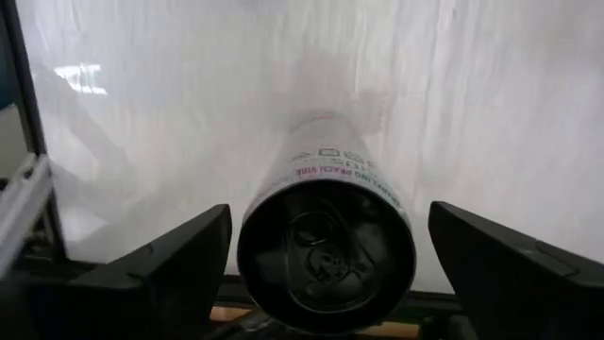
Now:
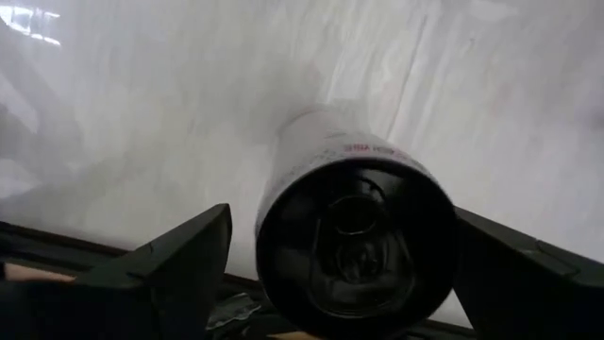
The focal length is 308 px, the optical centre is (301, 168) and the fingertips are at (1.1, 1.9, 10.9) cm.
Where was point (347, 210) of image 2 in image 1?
[306, 224]
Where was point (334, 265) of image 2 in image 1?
[305, 269]
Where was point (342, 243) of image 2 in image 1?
[307, 250]
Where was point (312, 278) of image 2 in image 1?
[292, 281]
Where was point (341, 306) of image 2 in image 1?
[320, 302]
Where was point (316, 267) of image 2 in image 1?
[294, 272]
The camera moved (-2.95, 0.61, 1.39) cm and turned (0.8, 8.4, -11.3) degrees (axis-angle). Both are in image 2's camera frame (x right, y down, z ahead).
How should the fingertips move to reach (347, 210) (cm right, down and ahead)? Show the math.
Match in image 1: (306, 224)
Lens distortion: small
With the camera's turn undone = (306, 224) rotated by (-0.8, -8.4, 11.3) degrees = (249, 224)
Parallax in x = 249 − 347 = -98 px
Pixels from centre = 249 − 301 = -52 px
Depth = (focal length × move right − pixels from centre × move ahead) / parallax = (308 × (-2.95) − (-52) × 1.39) / (-98) = (-908.6 − (-72.28)) / (-98) = -836.32 / (-98) = 8.5 cm
Right of the camera = (x − centre x) × depth / focal length = (347 − 301) × 8.5 / 308 = 1.3 cm
Down from the camera = (y − centre y) × depth / focal length = (210 − 168) × 8.5 / 308 = 1.2 cm
From the fingertips = (right, down, depth) − fingertips = (1.3, 1.2, 8.5) − (1.1, 1.9, 10.9) = (0.2, -0.7, -2.4) cm
Is that point where the fingertips would close? maybe
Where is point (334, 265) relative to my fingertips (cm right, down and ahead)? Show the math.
Match in image 1: (305, 269)
Lens distortion: small
With the camera's turn undone = (305, 269) rotated by (-0.8, -8.4, 11.3) degrees = (239, 269)
Parallax in x = 239 − 334 = -95 px
Pixels from centre = 239 − 301 = -62 px
Depth = (focal length × move right − pixels from centre × move ahead) / parallax = (308 × (-2.95) − (-62) × 1.39) / (-95) = (-908.6 − (-86.18)) / (-95) = -822.42 / (-95) = 8.7 cm
Right of the camera = (x − centre x) × depth / focal length = (334 − 301) × 8.7 / 308 = 0.9 cm
Down from the camera = (y − centre y) × depth / focal length = (265 − 168) × 8.7 / 308 = 2.7 cm
From the fingertips = (right, down, depth) − fingertips = (0.9, 2.7, 8.7) − (1.1, 1.9, 10.9) = (-0.2, 0.8, -2.2) cm
Is that point where the fingertips would close? yes
